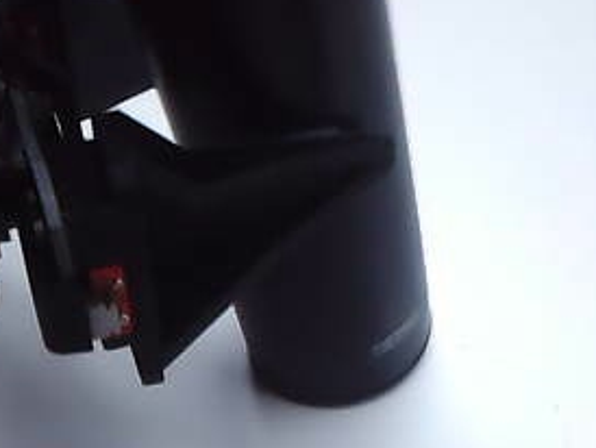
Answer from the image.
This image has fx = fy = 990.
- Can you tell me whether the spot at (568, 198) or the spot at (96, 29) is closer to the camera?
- Looks like the spot at (96, 29).
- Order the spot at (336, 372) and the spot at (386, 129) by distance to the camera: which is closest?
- The closer one is the spot at (386, 129).
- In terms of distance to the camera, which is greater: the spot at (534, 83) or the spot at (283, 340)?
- The spot at (534, 83) lies farther out.
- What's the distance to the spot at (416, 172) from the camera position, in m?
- About 0.400 m from the camera.
